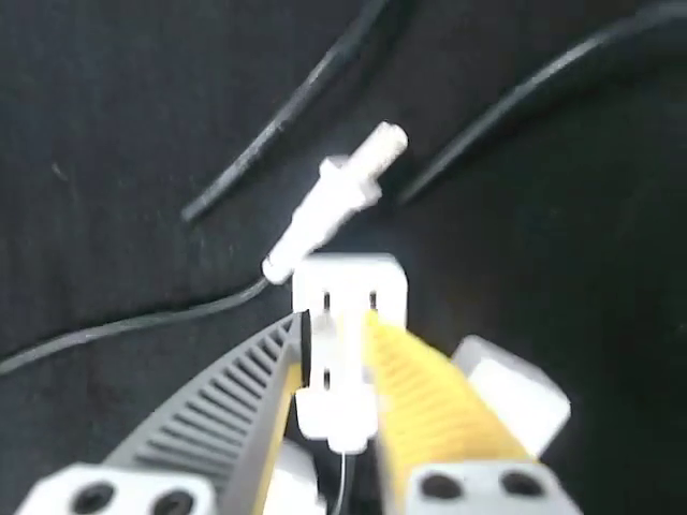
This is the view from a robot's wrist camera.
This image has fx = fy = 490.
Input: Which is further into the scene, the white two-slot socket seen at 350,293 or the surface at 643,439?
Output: the surface at 643,439
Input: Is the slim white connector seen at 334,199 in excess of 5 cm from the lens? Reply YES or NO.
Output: YES
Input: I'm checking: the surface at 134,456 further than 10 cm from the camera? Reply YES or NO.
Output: NO
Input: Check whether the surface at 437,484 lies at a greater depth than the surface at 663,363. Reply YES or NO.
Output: NO
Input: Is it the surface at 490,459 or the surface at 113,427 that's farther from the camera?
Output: the surface at 113,427
